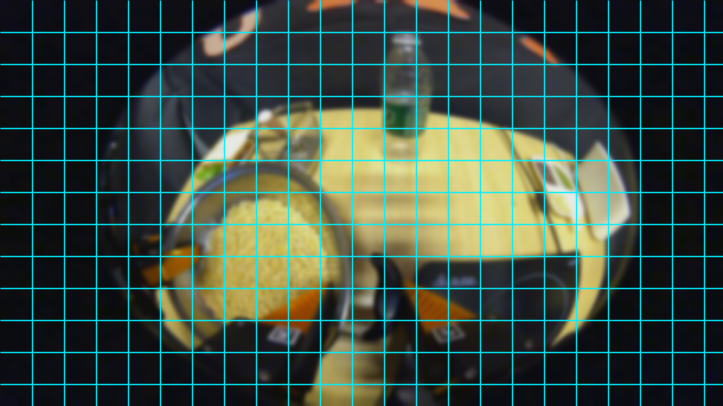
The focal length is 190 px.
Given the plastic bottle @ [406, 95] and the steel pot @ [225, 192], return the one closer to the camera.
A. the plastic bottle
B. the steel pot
A

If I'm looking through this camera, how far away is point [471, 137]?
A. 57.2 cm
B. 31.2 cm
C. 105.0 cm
B

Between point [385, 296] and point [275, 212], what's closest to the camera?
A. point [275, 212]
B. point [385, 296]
B

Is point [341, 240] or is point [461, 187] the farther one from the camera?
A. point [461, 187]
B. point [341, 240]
A

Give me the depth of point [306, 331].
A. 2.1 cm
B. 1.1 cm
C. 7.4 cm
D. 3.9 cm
C

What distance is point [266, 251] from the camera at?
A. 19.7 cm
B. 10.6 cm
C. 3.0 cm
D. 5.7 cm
A

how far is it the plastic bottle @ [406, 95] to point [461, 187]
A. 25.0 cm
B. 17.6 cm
B

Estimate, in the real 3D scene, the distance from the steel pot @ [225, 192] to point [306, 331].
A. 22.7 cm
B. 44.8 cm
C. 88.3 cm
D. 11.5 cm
A

